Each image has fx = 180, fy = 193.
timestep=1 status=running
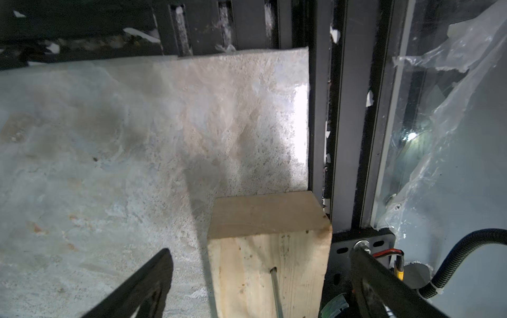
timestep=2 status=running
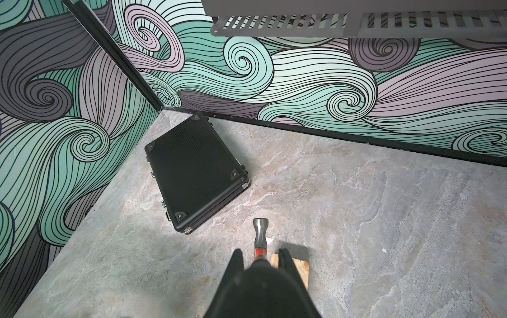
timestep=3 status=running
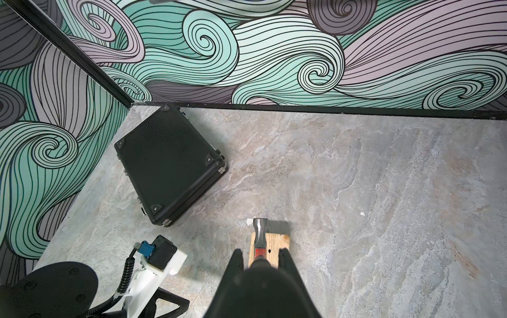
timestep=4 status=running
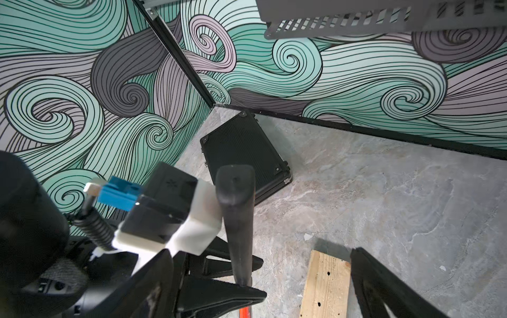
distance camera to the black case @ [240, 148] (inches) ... 22.2
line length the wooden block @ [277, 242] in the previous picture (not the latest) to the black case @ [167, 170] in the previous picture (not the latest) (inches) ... 12.4
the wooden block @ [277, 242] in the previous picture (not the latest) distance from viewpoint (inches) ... 14.0
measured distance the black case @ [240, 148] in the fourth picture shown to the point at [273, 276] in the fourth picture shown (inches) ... 13.0
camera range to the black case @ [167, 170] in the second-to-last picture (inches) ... 17.9
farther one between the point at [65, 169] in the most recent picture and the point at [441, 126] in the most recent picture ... point at [65, 169] in the most recent picture
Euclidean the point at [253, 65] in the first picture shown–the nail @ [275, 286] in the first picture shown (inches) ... 5.5
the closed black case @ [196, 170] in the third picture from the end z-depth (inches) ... 19.2
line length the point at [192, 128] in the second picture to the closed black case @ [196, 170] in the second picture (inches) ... 5.9
